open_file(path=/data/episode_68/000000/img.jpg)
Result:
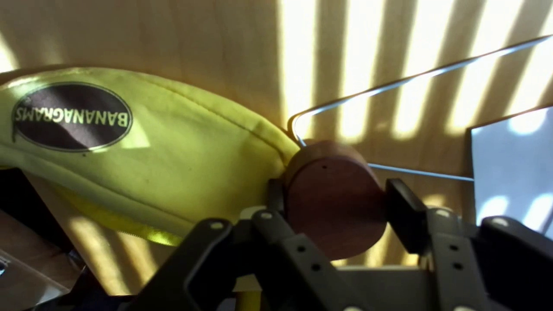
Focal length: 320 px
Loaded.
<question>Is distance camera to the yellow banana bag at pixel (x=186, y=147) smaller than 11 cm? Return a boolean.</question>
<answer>false</answer>
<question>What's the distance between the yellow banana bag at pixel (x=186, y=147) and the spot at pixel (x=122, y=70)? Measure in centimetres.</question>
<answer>4.7</answer>
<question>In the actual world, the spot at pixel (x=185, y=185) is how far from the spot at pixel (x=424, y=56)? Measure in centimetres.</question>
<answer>13.8</answer>
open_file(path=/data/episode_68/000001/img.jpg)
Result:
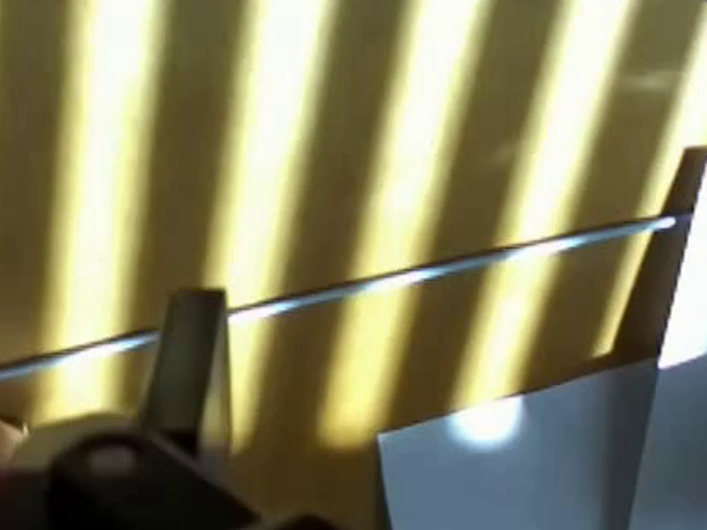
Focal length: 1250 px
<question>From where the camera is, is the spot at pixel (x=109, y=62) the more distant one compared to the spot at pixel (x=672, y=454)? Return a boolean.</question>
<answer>false</answer>
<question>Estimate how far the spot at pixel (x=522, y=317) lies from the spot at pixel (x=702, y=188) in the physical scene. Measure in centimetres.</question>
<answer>4.8</answer>
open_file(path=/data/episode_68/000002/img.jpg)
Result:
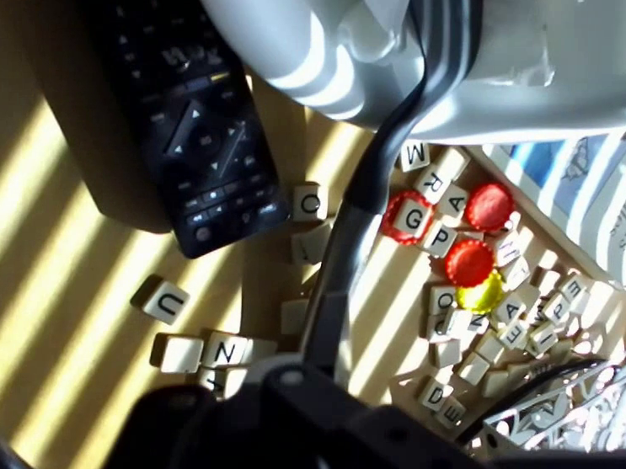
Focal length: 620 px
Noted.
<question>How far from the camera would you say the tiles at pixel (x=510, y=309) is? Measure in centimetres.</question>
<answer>40.7</answer>
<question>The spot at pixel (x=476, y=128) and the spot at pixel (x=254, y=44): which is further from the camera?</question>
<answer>spot at pixel (x=476, y=128)</answer>
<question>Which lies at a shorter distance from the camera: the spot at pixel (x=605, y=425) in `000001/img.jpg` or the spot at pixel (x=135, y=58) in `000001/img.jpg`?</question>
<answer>spot at pixel (x=135, y=58) in `000001/img.jpg`</answer>
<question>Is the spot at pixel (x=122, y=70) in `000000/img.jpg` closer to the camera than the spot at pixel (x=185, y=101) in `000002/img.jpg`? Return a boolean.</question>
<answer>true</answer>
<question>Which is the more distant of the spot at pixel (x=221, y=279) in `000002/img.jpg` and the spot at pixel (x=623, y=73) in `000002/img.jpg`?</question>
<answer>spot at pixel (x=221, y=279) in `000002/img.jpg`</answer>
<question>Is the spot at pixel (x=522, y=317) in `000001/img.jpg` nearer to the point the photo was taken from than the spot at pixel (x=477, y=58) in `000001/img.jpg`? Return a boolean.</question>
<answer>false</answer>
